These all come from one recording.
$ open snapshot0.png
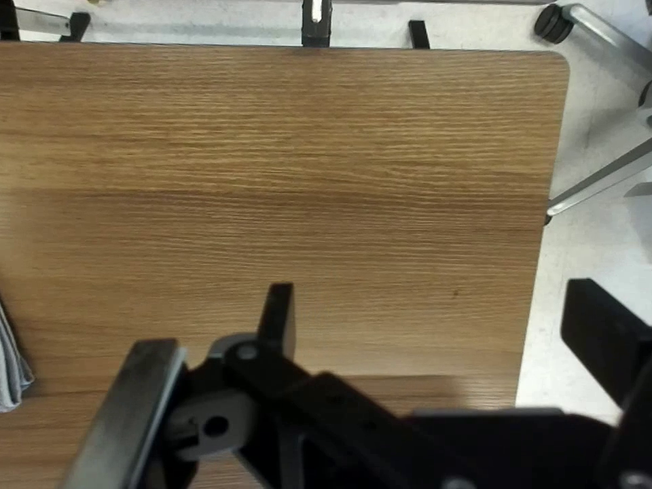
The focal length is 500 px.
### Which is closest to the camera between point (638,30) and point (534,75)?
The closer one is point (534,75).

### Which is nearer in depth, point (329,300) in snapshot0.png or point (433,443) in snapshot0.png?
Point (433,443) in snapshot0.png is nearer.

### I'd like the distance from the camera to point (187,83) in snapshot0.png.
Maybe 358 mm.

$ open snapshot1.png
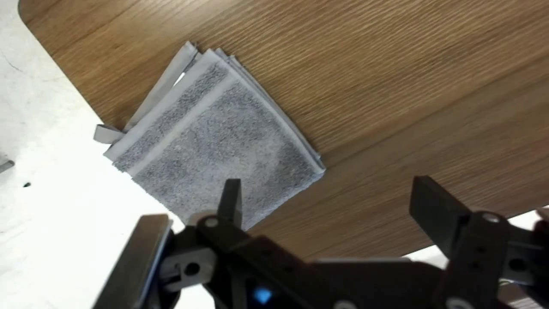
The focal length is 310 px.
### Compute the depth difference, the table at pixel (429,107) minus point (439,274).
Roughly 207 mm.

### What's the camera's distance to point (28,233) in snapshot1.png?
1412 mm or so.

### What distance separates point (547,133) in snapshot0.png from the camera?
That's 363 mm.

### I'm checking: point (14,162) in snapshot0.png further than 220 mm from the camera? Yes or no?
Yes.

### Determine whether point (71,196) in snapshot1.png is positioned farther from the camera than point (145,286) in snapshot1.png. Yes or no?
Yes.

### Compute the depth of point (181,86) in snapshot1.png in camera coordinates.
Around 301 mm.

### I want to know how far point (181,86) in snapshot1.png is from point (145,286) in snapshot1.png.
My estimate is 245 mm.

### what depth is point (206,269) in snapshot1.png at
The depth is 114 mm.

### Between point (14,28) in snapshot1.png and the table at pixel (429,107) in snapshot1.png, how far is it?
I'd say 1323 mm.

